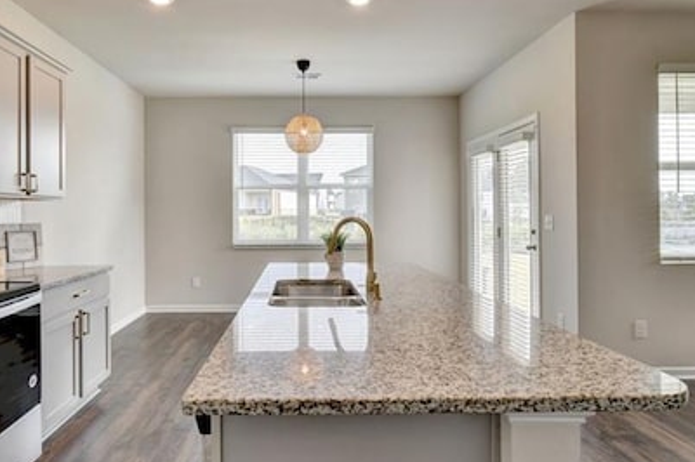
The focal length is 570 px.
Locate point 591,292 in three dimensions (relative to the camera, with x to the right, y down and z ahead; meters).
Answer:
(1.65, 0.41, 4.11)

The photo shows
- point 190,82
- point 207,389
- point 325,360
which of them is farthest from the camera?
point 190,82

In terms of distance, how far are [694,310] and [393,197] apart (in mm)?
3328

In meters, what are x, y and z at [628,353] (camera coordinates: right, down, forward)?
(1.92, 0.84, 4.19)

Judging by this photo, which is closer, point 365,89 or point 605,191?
point 605,191

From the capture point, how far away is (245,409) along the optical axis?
1.04 m

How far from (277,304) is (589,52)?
310cm

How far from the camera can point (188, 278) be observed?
6.55m

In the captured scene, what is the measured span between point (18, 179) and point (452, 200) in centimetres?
498

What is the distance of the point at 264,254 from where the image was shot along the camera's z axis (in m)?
6.65

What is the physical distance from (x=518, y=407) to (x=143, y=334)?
16.0 feet

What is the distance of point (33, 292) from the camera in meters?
2.54

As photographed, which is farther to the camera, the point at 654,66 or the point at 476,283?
the point at 476,283

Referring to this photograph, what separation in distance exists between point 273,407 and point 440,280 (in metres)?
1.78

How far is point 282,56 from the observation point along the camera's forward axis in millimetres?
4837

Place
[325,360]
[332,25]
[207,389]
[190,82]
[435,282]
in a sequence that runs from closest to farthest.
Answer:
[207,389]
[325,360]
[435,282]
[332,25]
[190,82]

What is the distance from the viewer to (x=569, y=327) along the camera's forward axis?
13.8ft

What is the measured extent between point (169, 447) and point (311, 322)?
1.58 m

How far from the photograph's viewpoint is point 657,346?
4210 millimetres

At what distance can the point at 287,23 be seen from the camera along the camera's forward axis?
3.97 metres

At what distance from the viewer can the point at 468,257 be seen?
6.63 meters

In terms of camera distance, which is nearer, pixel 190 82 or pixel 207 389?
pixel 207 389

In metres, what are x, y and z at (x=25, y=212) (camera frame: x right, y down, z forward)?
(-2.20, -0.12, 3.65)
